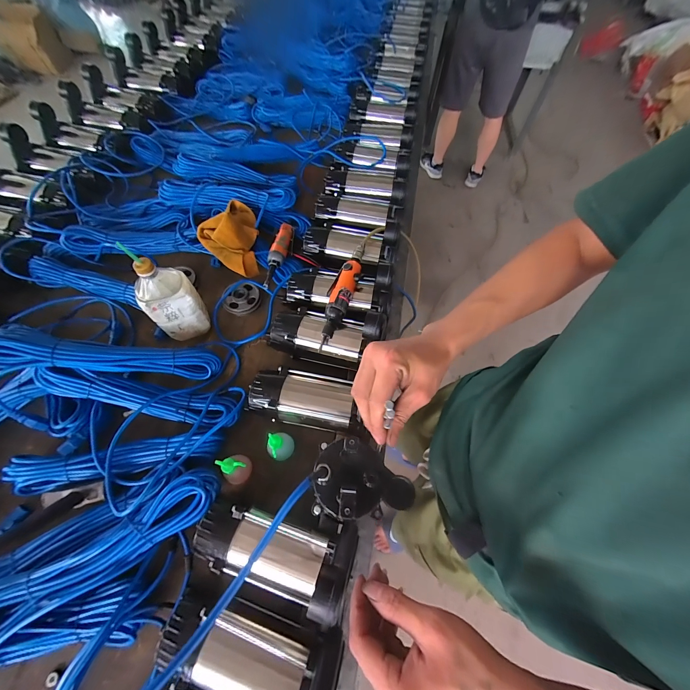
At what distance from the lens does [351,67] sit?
1232mm

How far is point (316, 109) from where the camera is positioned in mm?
1122

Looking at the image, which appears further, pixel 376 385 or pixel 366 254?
pixel 366 254

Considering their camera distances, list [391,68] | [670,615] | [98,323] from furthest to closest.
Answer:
[391,68], [98,323], [670,615]

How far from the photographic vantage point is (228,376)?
654 millimetres

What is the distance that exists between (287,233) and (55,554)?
742 millimetres

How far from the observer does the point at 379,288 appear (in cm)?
62.2

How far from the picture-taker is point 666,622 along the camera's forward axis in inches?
8.07

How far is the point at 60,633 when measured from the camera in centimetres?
42.5

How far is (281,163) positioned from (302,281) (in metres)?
0.586

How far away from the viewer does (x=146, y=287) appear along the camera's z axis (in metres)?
0.547

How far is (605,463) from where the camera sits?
0.745 ft

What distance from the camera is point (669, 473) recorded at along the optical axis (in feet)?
0.643

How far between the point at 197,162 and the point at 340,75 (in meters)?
0.795

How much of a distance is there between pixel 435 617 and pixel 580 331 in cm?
27.6

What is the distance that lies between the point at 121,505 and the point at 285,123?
1.242 meters

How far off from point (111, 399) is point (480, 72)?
8.572ft

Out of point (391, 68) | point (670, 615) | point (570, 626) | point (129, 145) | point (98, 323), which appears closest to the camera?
point (670, 615)

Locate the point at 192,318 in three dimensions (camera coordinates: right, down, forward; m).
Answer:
(-0.327, -0.057, 0.639)

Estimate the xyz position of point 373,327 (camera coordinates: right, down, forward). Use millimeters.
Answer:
(49, -30, 526)

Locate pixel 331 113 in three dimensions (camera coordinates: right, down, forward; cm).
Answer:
(-4.9, -86.0, 110.7)

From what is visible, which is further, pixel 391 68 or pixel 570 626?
pixel 391 68

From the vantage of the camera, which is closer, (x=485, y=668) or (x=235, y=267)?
(x=485, y=668)
